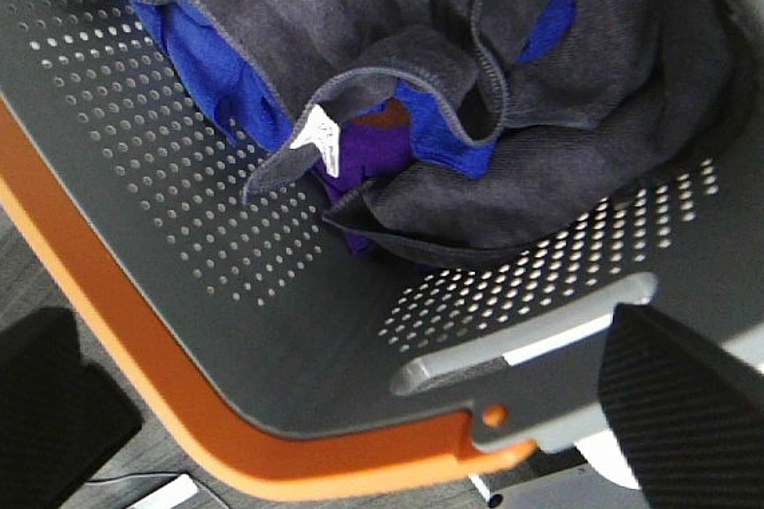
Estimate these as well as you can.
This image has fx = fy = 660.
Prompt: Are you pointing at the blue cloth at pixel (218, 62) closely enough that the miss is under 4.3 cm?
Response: Nope.

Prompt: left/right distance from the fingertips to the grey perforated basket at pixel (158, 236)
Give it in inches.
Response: 3.4 in left.

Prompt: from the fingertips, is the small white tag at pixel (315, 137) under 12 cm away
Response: Nope.

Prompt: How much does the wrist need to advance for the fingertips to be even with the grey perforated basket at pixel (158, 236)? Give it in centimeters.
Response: Around 18.7 cm.

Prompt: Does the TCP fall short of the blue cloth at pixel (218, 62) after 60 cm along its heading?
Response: Nope.

